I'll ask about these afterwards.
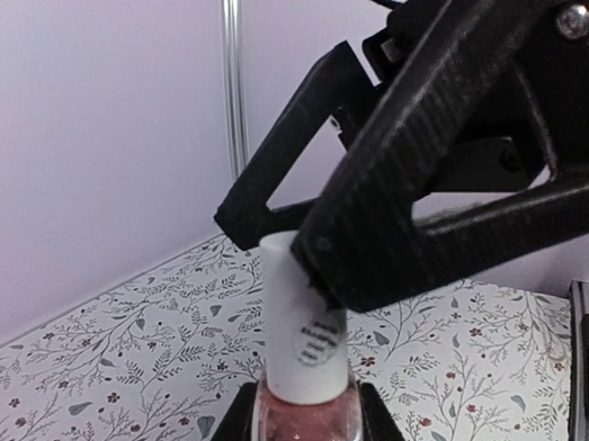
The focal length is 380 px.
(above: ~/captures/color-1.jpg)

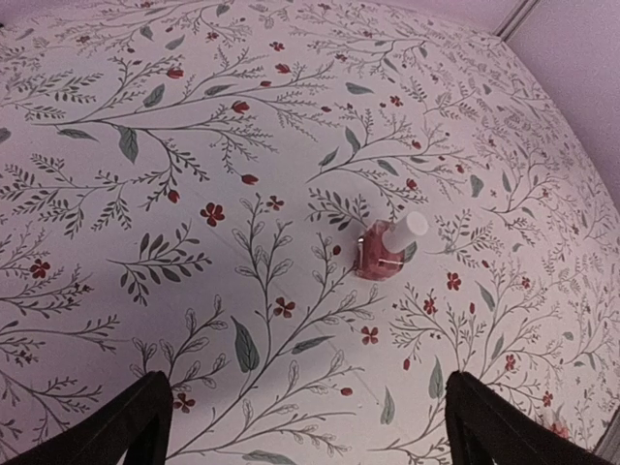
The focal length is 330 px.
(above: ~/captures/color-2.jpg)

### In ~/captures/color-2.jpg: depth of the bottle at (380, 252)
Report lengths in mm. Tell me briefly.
Its depth is about 211 mm.

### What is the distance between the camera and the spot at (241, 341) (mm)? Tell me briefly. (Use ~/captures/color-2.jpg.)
It's roughly 191 mm from the lens.

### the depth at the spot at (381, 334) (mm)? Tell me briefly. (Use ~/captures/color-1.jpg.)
Around 497 mm.

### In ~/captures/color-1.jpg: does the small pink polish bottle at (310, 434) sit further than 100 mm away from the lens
no

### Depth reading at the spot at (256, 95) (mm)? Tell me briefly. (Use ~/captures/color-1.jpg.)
Estimated at 807 mm.

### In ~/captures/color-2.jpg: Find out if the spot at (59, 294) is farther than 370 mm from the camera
no

